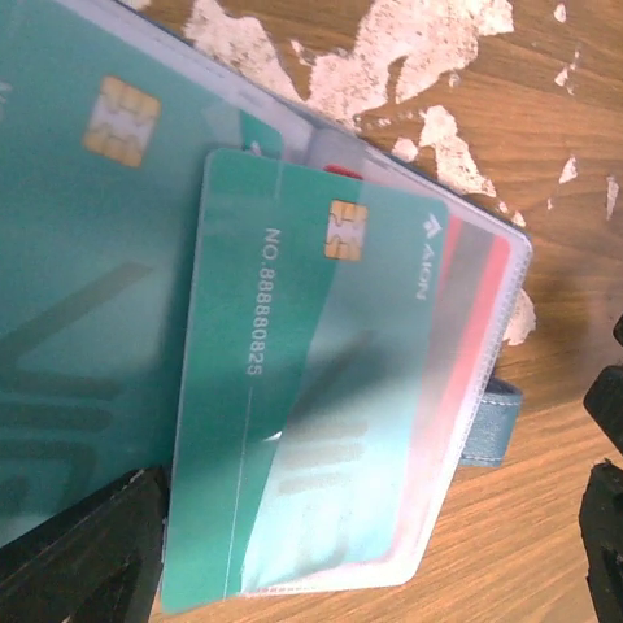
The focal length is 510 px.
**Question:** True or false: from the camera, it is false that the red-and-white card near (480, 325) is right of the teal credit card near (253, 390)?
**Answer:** False.

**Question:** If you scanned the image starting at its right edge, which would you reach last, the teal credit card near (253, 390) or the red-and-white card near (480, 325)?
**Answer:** The teal credit card.

